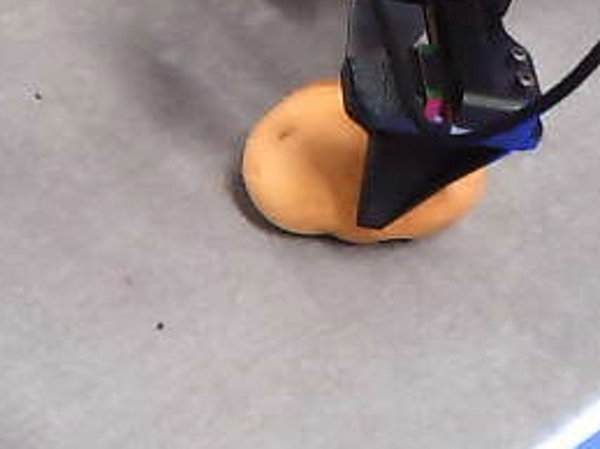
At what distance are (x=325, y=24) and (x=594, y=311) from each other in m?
0.189

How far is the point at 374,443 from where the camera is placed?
14.82 inches

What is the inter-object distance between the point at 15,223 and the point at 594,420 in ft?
0.779

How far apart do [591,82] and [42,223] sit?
25.8 cm

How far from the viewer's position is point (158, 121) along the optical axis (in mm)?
466

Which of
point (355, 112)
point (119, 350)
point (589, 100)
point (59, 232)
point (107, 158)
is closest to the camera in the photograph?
point (355, 112)

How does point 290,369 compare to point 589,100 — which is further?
point 589,100

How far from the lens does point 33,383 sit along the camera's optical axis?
0.378 m

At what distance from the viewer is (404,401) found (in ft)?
1.273

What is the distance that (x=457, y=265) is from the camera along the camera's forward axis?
43.0 centimetres

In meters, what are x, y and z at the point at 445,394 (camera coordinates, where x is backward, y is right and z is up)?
(-0.392, 0.054, -0.063)

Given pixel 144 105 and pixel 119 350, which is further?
pixel 144 105

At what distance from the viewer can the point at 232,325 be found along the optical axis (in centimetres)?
40.2

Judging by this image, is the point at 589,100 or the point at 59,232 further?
the point at 589,100

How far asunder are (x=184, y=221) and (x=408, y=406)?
0.394 feet

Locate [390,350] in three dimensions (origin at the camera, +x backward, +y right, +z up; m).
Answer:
(-0.402, 0.034, -0.048)

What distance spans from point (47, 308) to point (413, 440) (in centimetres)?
14.7

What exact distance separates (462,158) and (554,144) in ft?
0.372

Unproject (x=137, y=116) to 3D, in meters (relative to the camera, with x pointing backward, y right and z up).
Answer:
(-0.466, -0.072, 0.048)

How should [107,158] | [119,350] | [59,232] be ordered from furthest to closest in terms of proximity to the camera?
[107,158]
[59,232]
[119,350]

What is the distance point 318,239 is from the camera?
43.3 centimetres

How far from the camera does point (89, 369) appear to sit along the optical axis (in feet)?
1.258

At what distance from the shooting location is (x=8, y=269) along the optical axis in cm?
40.8
